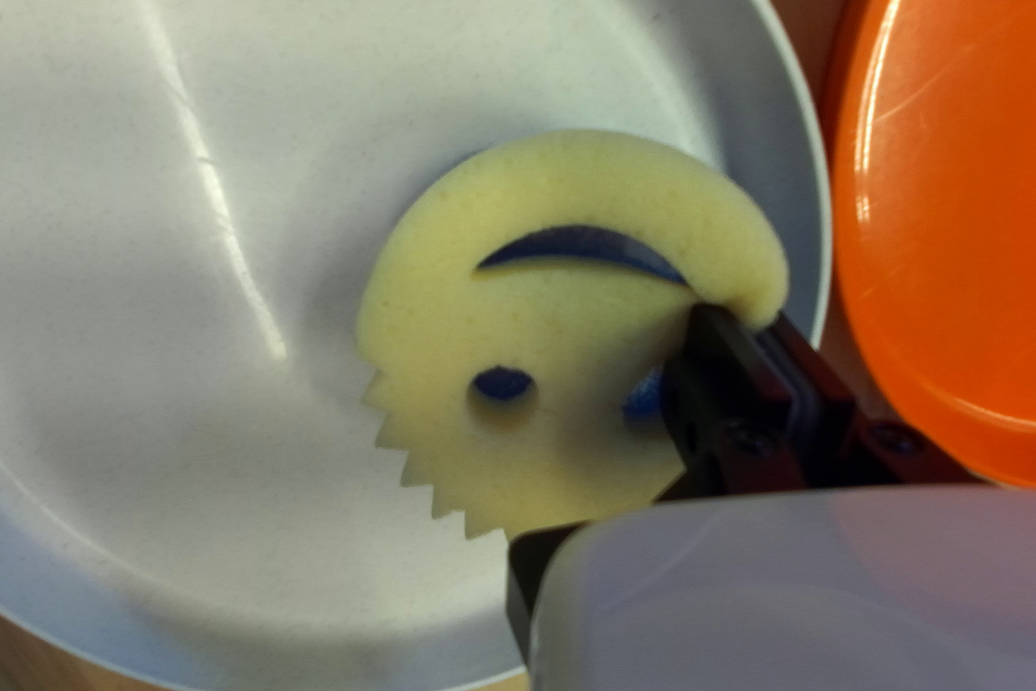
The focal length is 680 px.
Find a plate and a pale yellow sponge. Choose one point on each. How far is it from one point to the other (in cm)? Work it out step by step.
Plate: pixel (138, 166), depth ≈ 16.5 cm
Pale yellow sponge: pixel (534, 461), depth ≈ 16.5 cm
Offset across the image ≈ 12.1 cm
Depth offset = 16.5 - 16.5 = 0.0 cm
Distance = √(offset across the image² + depth offset²) = √(12.1² + 0.0²) = 12.1 cm
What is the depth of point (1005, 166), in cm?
18.8
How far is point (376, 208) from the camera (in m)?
0.176
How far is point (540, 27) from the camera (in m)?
0.161
